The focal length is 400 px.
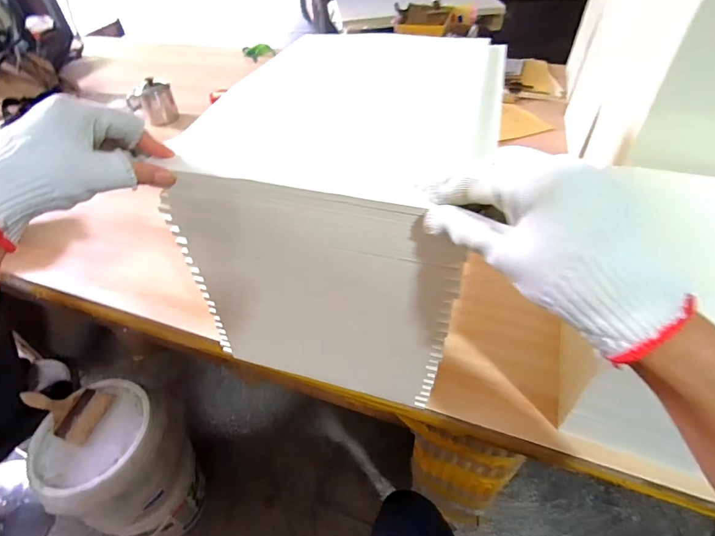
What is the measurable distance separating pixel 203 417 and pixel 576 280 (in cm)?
139.9

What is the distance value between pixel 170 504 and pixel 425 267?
1.022m

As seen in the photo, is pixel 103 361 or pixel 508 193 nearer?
pixel 508 193

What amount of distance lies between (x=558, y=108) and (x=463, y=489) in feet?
2.977

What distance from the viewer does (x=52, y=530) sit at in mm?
1115

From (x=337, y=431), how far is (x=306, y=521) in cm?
24.4

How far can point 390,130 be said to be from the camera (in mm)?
385

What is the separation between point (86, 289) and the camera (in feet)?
2.043

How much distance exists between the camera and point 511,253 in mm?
225

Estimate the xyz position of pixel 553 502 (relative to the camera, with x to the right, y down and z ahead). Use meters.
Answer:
(0.540, 0.642, 1.133)

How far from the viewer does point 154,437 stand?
853 millimetres

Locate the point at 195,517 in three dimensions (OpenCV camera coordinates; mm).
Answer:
(-463, 708, 1147)

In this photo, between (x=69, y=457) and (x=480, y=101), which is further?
(x=69, y=457)

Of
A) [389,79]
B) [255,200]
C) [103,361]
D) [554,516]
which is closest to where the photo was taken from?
[255,200]

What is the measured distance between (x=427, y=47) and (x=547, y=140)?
1.621ft

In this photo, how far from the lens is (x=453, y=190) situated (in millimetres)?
253

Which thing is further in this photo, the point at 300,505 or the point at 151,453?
the point at 300,505

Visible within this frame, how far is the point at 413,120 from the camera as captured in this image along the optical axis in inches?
15.52

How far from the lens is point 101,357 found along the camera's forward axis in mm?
1510

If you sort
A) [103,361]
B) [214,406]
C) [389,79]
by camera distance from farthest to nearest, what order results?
[103,361] > [214,406] > [389,79]

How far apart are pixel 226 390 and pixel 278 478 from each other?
36.0 centimetres

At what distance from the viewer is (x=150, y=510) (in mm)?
920

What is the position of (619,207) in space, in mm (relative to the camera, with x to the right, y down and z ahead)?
(133, -31, 202)
